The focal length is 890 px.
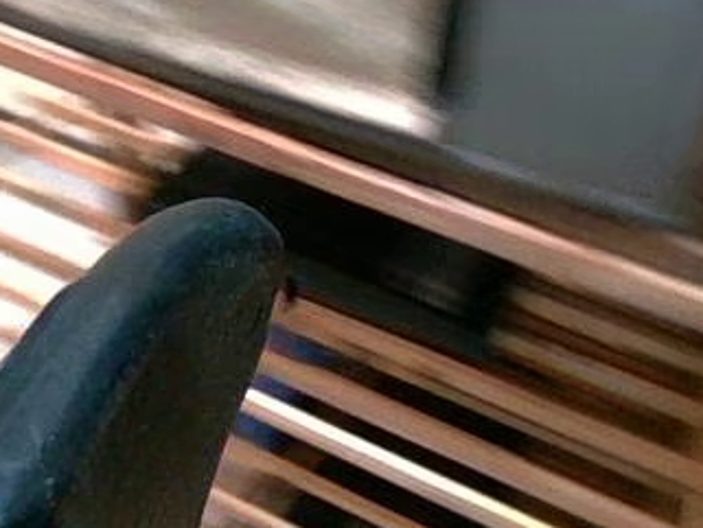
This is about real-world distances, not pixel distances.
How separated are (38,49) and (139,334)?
1.305ft

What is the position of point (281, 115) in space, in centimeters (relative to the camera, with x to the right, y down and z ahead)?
(-3.1, -6.7, 39.8)

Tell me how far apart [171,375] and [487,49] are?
288 mm

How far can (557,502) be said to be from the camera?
50.1 centimetres

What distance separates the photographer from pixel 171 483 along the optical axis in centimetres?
8.2

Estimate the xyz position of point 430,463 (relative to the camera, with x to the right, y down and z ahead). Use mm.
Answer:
(49, 120, 548)

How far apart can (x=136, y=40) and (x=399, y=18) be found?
13.7 centimetres

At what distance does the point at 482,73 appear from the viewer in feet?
1.145

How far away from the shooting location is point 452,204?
0.367m

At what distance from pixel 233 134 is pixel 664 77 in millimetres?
186

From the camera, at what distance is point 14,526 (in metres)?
0.062

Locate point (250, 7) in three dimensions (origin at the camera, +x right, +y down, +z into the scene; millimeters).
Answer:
(-43, -110, 380)

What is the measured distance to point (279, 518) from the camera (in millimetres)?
733

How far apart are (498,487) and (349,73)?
280mm

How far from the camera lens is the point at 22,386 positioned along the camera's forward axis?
2.68 inches

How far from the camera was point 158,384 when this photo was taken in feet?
0.249

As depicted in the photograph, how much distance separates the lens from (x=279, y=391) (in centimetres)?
57.9
